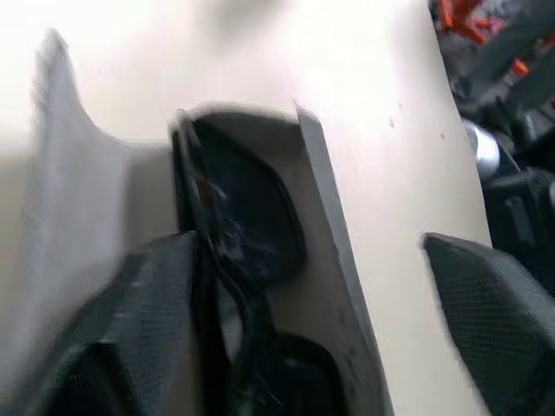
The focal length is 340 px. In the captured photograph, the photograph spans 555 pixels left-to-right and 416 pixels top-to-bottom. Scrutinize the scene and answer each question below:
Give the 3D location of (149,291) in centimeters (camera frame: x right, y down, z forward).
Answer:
(-2.6, 1.7, 6.9)

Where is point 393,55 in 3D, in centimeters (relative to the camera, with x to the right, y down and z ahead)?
(7.7, -10.3, 22.8)

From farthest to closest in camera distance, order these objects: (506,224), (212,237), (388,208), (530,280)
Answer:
(506,224) → (388,208) → (212,237) → (530,280)

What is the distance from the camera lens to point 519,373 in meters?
0.06

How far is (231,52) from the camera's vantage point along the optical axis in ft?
0.56

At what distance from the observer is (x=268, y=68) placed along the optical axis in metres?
0.17

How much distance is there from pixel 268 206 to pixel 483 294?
2.62 inches

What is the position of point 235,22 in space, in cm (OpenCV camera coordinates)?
(-2.3, -9.9, 18.0)

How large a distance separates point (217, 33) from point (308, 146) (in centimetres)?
9.1

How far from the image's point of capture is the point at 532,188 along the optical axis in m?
0.31

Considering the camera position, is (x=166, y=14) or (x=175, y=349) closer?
(x=175, y=349)

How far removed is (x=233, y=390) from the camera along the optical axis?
0.272 feet

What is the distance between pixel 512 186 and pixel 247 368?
346 mm

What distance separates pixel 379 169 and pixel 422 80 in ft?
0.32

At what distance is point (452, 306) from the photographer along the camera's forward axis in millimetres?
86

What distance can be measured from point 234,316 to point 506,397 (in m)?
0.06

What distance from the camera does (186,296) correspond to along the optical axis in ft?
0.29

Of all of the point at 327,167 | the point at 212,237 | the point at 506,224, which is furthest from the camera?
the point at 506,224

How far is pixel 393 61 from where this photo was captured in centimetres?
22.5

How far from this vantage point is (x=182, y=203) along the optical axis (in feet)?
0.36

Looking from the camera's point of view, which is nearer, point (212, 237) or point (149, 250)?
point (149, 250)
